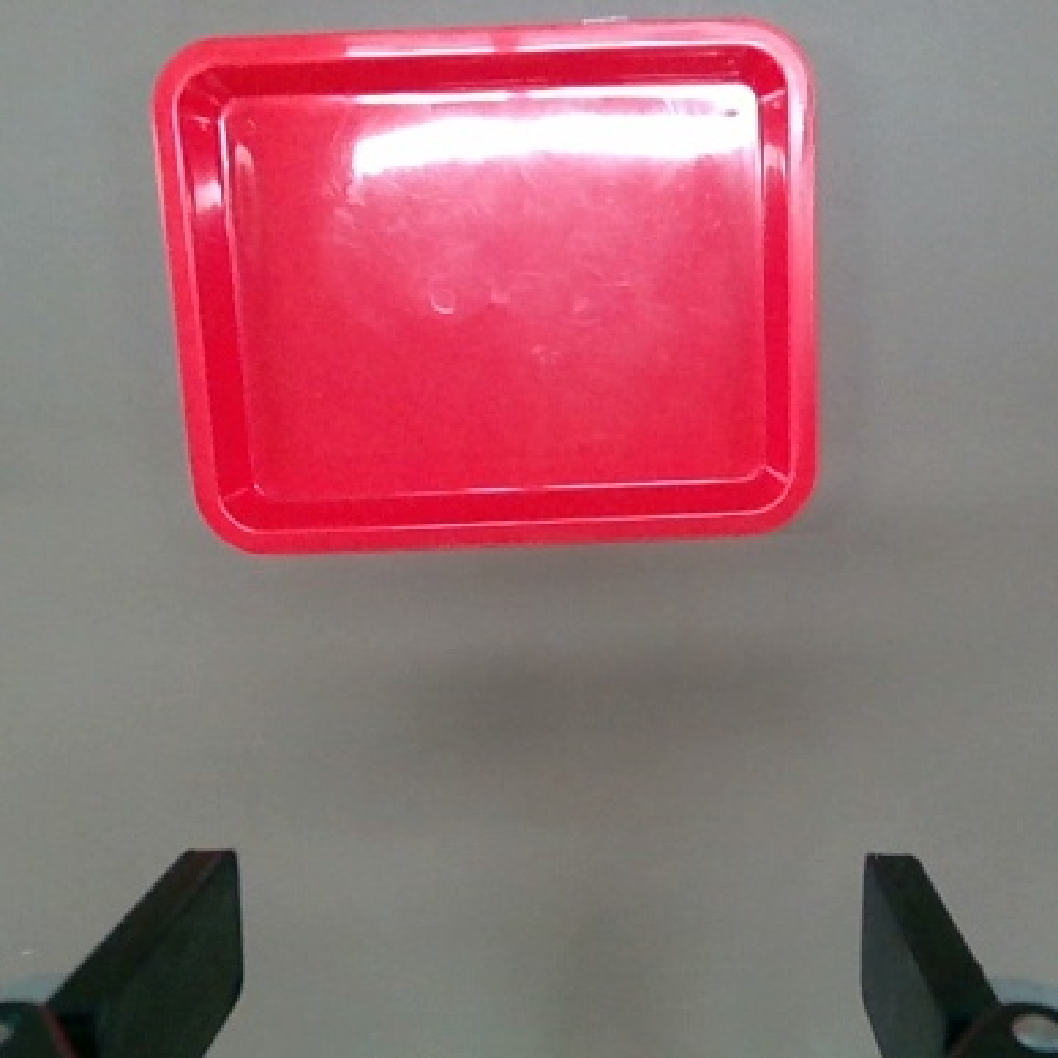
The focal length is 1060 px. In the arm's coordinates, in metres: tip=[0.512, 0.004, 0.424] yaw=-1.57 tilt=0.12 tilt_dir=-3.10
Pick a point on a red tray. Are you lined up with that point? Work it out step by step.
Red tray: at (494, 268)
Spot straight below the gripper: (598, 433)
Error right in the picture: about -0.052 m
Error up in the picture: about 0.090 m
Picture right, in the arm's axes = (cos(yaw), sin(yaw)) = (cos(-1.57), sin(-1.57)) = (0.001, -1.000)
Picture up, in the arm's axes = (-sin(yaw), cos(yaw)) = (1.000, 0.001)
Move = error right * picture right + error up * picture up = -0.052 * (0.001, -1.000) + 0.090 * (1.000, 0.001) = (0.090, 0.052) m
Goal = tip + move = (0.512, 0.004) + (0.090, 0.052) = (0.602, 0.056) m
Distance to move = sqrt(0.090^2 + 0.052^2) = 0.104 m
Lined up (within 0.02 m)? 0.104 >= 0.02, so no
